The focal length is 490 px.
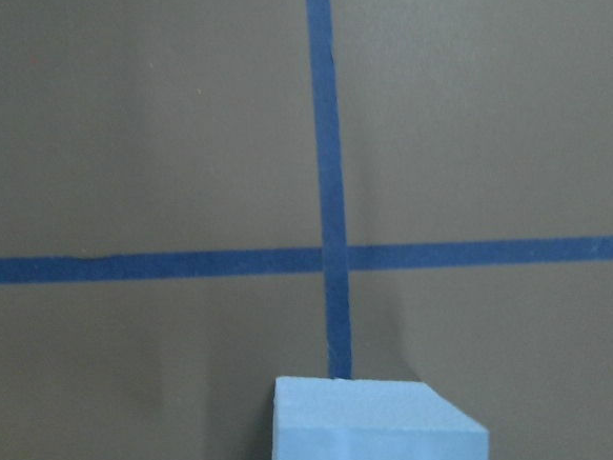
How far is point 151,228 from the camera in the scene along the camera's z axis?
0.610 feet

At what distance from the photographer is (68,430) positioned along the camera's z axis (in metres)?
0.180

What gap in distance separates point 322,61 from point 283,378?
4.91 inches

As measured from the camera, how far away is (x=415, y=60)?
19.9 centimetres

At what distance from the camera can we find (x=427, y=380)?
192 mm

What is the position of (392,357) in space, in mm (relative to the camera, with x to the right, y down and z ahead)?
(34, 50, 191)

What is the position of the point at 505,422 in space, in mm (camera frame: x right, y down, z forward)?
(79, 77, 194)

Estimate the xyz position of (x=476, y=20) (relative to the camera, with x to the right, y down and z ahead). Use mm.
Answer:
(71, -88, 202)

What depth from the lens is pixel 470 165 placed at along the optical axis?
0.650 ft

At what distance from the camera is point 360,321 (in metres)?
0.191

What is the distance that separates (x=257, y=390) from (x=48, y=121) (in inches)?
5.06

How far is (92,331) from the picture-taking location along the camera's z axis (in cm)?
18.2

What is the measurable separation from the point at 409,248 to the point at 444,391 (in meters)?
0.058

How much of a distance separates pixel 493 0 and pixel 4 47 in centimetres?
19.7

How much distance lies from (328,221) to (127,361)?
92 millimetres

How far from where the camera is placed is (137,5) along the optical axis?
19.0 centimetres

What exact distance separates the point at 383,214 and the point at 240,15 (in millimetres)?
97

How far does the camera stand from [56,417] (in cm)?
18.0
